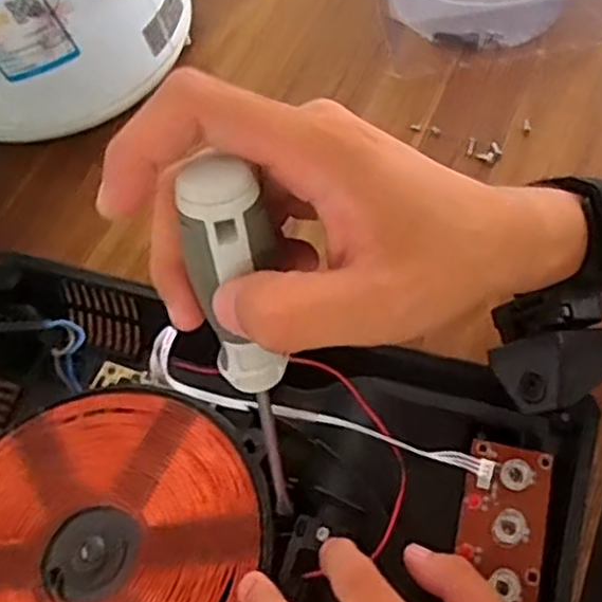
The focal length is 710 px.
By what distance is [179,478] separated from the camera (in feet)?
1.21

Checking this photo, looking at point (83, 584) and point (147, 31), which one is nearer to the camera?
point (83, 584)

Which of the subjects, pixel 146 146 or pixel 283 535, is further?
pixel 283 535

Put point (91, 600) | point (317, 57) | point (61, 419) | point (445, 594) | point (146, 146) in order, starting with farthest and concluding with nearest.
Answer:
point (317, 57)
point (61, 419)
point (91, 600)
point (445, 594)
point (146, 146)

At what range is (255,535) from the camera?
13.91 inches

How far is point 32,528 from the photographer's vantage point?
1.213 feet

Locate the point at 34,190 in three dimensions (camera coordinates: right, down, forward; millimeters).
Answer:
(-180, -79, 519)

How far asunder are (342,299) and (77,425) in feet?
0.76

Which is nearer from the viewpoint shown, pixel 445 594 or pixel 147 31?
pixel 445 594

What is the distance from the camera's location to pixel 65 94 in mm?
474

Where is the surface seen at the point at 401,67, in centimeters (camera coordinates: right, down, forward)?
(7.6, -17.7, 51.5)

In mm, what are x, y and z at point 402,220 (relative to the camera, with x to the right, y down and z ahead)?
(30, -24, 205)

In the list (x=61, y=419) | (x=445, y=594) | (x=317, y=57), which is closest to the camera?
(x=445, y=594)

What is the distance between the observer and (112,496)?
1.205 feet

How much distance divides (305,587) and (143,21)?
0.35 metres

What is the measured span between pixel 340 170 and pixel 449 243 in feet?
0.14

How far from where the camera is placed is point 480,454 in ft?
1.13

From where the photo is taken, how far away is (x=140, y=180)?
0.20m

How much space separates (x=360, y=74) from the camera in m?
0.53

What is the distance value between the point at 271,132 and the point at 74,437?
0.24 m

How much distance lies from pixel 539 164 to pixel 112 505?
12.91 inches

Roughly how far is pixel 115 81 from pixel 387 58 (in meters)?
0.19

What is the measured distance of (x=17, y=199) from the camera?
0.52 m
